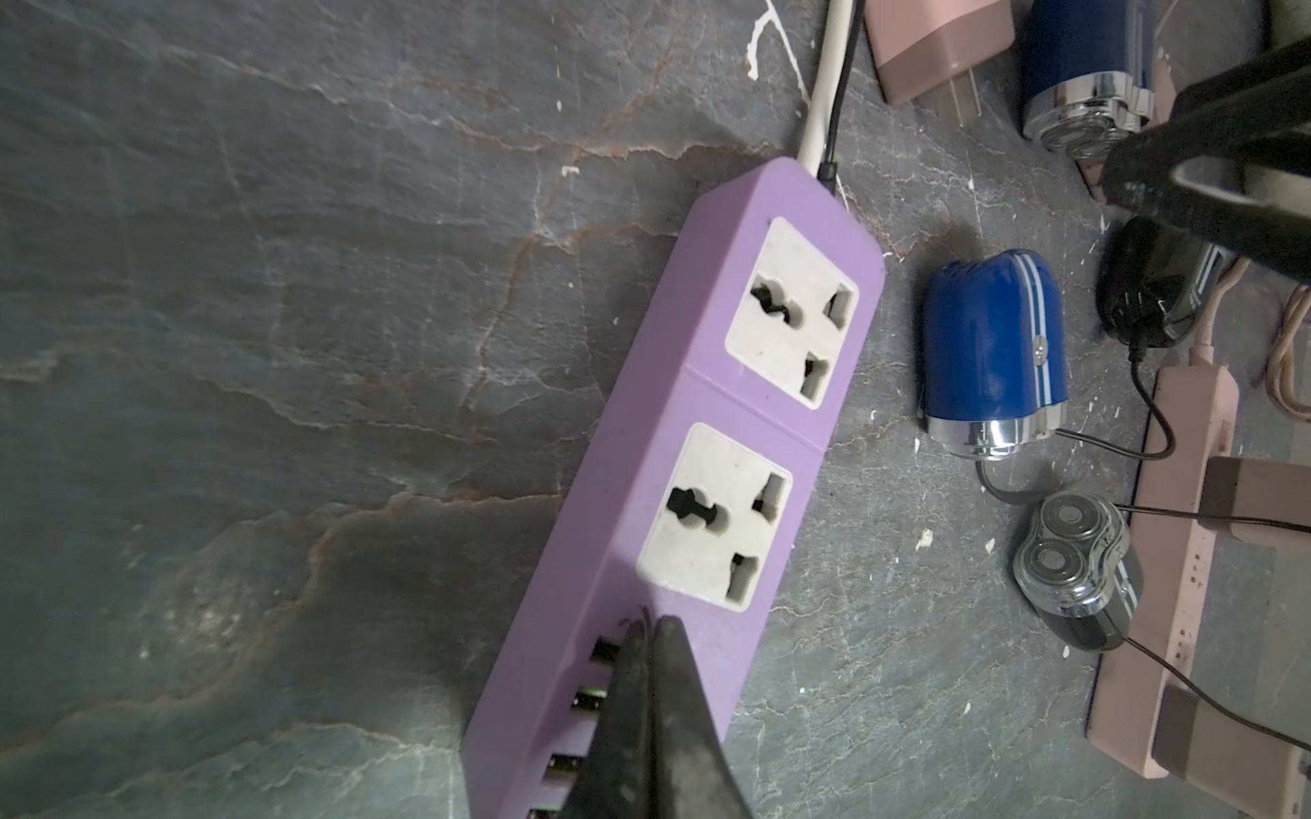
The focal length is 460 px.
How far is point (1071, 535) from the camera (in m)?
0.210
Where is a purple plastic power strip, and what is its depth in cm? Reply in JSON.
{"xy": [680, 385], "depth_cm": 9.8}
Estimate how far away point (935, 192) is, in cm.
18.4
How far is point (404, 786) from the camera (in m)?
0.106
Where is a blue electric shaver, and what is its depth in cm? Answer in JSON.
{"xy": [994, 331], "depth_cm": 15.9}
